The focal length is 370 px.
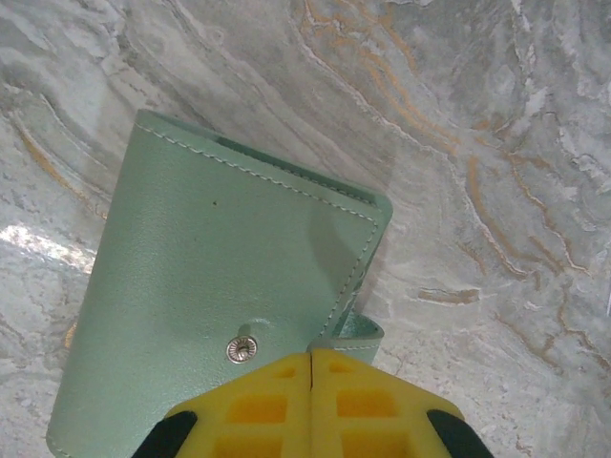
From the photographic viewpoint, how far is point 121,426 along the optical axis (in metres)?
0.107

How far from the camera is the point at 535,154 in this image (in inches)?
4.95

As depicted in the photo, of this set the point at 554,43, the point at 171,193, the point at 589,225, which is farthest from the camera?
the point at 589,225

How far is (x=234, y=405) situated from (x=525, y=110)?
0.403 feet

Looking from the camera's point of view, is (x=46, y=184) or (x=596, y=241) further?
(x=596, y=241)

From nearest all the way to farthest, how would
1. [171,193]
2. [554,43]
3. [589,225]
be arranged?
[171,193] → [554,43] → [589,225]

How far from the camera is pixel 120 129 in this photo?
0.104m

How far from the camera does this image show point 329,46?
106mm

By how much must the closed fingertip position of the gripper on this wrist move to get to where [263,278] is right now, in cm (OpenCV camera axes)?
(-1.2, -2.2, 0.6)

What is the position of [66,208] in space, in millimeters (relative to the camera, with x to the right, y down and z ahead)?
(-70, -6, 108)

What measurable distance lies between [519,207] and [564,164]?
2.1 centimetres

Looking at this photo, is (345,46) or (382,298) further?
(382,298)

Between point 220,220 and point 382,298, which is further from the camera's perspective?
point 382,298

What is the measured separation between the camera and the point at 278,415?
0.235 ft

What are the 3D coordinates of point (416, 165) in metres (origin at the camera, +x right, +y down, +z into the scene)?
(0.036, -0.021, 0.121)

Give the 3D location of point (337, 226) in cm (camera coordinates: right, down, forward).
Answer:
(0.8, -0.1, 9.7)

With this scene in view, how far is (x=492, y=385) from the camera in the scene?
0.152m

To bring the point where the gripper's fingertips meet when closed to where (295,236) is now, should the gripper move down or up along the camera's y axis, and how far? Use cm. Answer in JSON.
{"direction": "up", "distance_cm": 3.4}

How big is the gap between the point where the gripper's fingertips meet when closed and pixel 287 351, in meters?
0.014

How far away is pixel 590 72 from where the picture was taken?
12.0 cm

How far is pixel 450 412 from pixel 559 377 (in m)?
0.130

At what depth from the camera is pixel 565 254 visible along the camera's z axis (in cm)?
13.9

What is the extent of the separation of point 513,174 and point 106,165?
130 mm

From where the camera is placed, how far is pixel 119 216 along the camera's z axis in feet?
0.308

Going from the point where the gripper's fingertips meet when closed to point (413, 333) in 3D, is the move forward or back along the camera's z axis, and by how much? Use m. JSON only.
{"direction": "forward", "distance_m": 0.046}

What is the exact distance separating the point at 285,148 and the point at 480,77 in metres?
0.065

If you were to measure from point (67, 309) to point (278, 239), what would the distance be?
0.075 m
